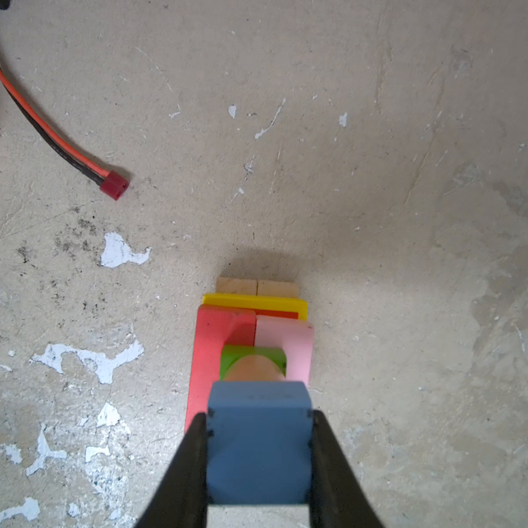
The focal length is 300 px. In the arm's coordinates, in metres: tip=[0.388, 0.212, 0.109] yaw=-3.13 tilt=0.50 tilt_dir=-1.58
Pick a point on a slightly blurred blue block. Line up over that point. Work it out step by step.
Slightly blurred blue block: at (258, 450)
Spot straight below the gripper: (249, 432)
Error right in the image: about 0.002 m
Error up in the image: about 0.001 m
Image right, in the arm's axes = (cos(yaw), sin(yaw)) = (cos(-3.13), sin(-3.13)) = (-1.000, -0.012)
Image up, in the arm's axes = (-sin(yaw), cos(yaw)) = (0.012, -1.000)
Move = error right * image right + error up * image up = 0.002 * (-1.000, -0.012) + 0.001 * (0.012, -1.000) = (-0.002, -0.001) m
Goal = tip + move = (0.388, 0.212) + (-0.002, -0.001) = (0.386, 0.211) m
Length of the move = sqrt((-0.002)^2 + (-0.001)^2) = 0.002 m
Already lined up (within 0.02 m)? 0.002 < 0.02, so yes
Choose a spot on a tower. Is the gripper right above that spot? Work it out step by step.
Tower: at (254, 320)
Spot straight below the gripper: (249, 432)
Error right in the image: about 0.002 m
Error up in the image: about 0.026 m
Image right, in the arm's axes = (cos(yaw), sin(yaw)) = (cos(-3.13), sin(-3.13)) = (-1.000, -0.012)
Image up, in the arm's axes = (-sin(yaw), cos(yaw)) = (0.012, -1.000)
Move = error right * image right + error up * image up = 0.002 * (-1.000, -0.012) + 0.026 * (0.012, -1.000) = (-0.002, -0.026) m
Goal = tip + move = (0.388, 0.212) + (-0.002, -0.026) = (0.386, 0.186) m
Length of the move = sqrt((-0.002)^2 + (-0.026)^2) = 0.026 m
Lined up (within 0.02 m)? 0.026 >= 0.02, so no
